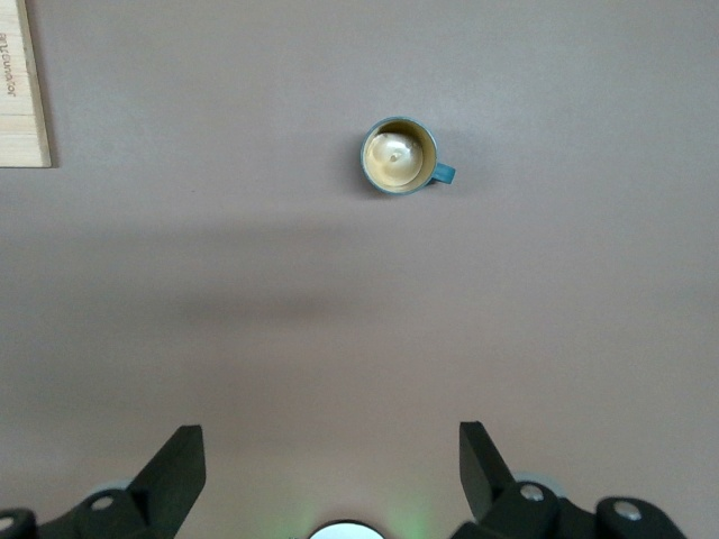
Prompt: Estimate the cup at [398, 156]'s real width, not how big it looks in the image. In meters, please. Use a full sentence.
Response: The cup at [398, 156] measures 0.091 m across.

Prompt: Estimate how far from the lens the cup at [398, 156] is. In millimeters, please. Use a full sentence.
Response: In this image, the depth of the cup at [398, 156] is roughly 553 mm.

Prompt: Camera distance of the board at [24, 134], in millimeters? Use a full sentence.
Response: Along the camera's viewing axis, the board at [24, 134] is 543 mm out.

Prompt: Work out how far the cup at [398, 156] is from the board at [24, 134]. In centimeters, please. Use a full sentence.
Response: From the cup at [398, 156] to the board at [24, 134] it is 47.3 cm.

